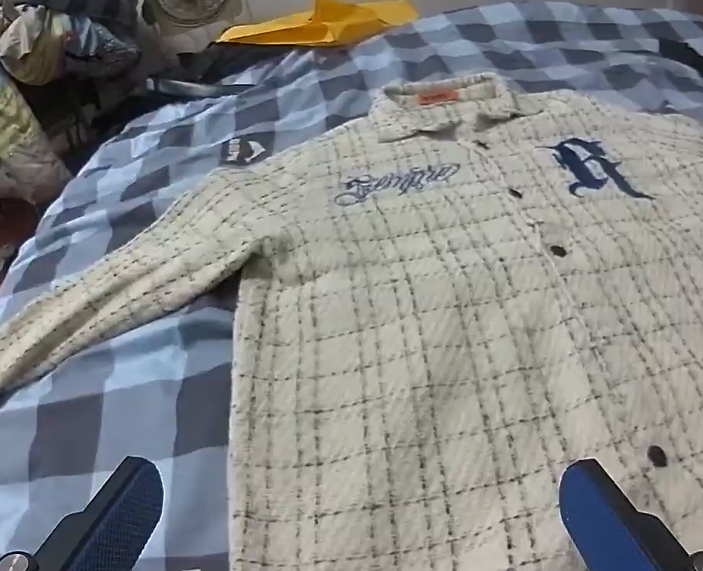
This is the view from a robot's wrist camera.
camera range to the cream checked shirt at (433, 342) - 35 centimeters.
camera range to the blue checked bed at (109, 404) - 37 centimeters.
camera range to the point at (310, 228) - 46 centimeters.
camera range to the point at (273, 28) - 96 centimeters.
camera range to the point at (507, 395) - 31 centimeters.
